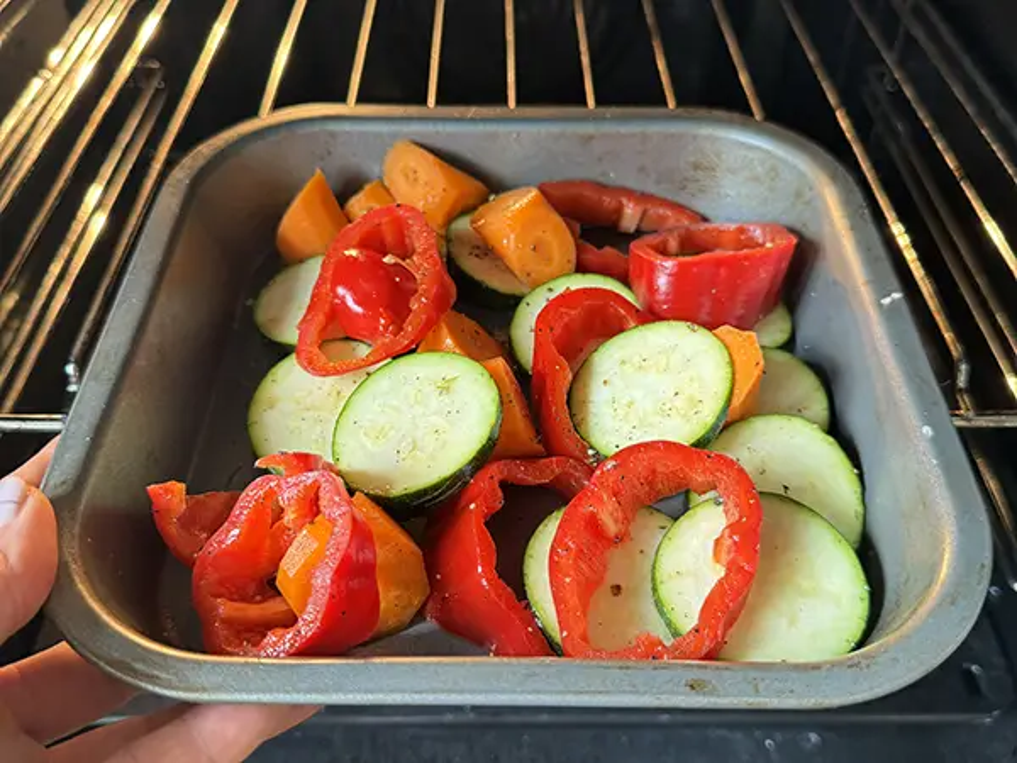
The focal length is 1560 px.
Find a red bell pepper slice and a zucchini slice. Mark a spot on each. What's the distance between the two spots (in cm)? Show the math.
Red bell pepper slice: at (614, 524), depth ≈ 39.8 cm
Zucchini slice: at (782, 590), depth ≈ 38.7 cm
Offset across the image ≈ 4.4 cm
Depth offset = 39.8 - 38.7 = 1.1 cm
Distance = sqrt(offset across the image^2 + depth offset^2) = sqrt(4.4^2 + 1.1^2) = 4.5 cm
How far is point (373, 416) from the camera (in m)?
0.421
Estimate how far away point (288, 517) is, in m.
0.390
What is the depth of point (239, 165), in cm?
48.9
